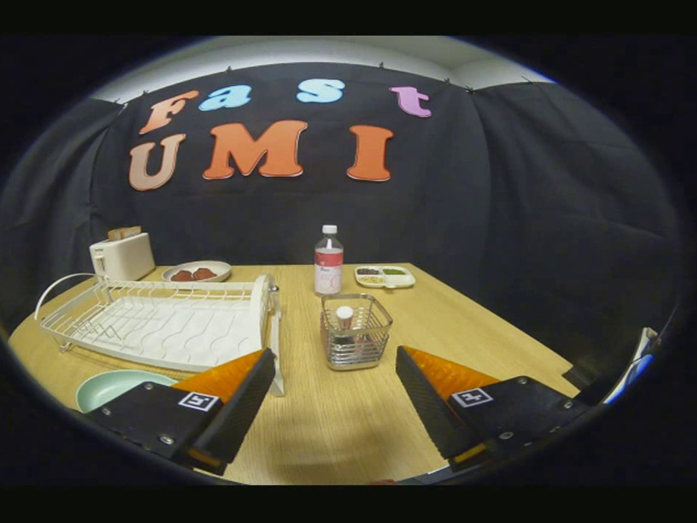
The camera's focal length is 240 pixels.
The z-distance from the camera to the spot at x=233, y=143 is 62.3 centimetres.
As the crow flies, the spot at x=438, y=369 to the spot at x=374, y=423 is 15.4 centimetres.
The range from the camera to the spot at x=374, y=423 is 19.1 centimetres.
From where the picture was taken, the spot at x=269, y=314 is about 38.8 centimetres away.
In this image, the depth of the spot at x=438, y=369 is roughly 10.5 centimetres.
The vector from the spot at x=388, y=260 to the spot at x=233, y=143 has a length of 68.9 centimetres.
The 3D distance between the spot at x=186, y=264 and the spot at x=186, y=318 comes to 33.3 centimetres.
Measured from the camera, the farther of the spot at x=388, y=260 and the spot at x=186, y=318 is the spot at x=388, y=260.
